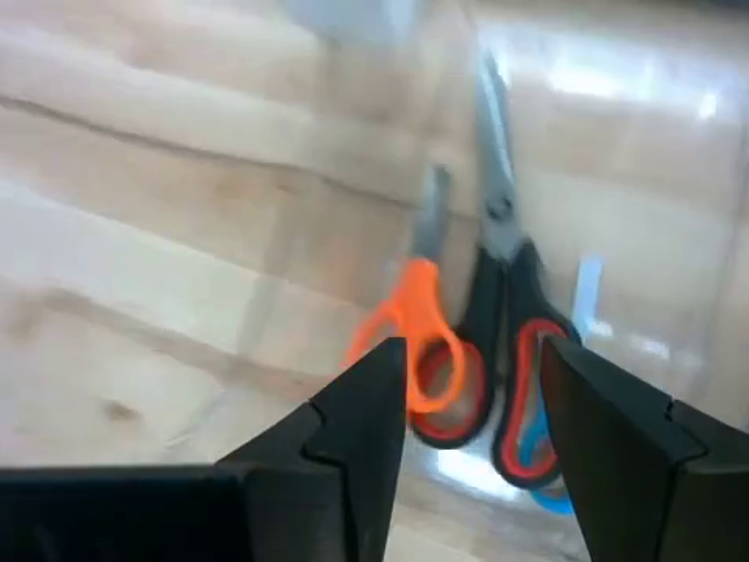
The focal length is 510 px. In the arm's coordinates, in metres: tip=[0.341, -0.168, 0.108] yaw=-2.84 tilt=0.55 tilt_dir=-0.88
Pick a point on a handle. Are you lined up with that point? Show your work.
Handle: at (537, 320)
Going straight down, the gripper lands at: (521, 360)
Error right in the image ≈ 0.006 m
Error up in the image ≈ 0.017 m
Image right, in the arm's axes = (cos(yaw), sin(yaw)) = (cos(-2.84), sin(-2.84)) = (-0.955, -0.297)
Image up, in the arm's axes = (-sin(yaw), cos(yaw)) = (0.297, -0.955)
Move = error right × image right + error up × image up = 0.006 × (-0.955, -0.297) + 0.017 × (0.297, -0.955) = (-0.001, -0.018) m
New position = tip + move = (0.341, -0.168) + (-0.001, -0.018) = (0.340, -0.186) m
Distance to move = √((-0.001)² + (-0.018)²) = 0.018 m
Lined up (within 0.02 m)? 0.018 < 0.02, so yes
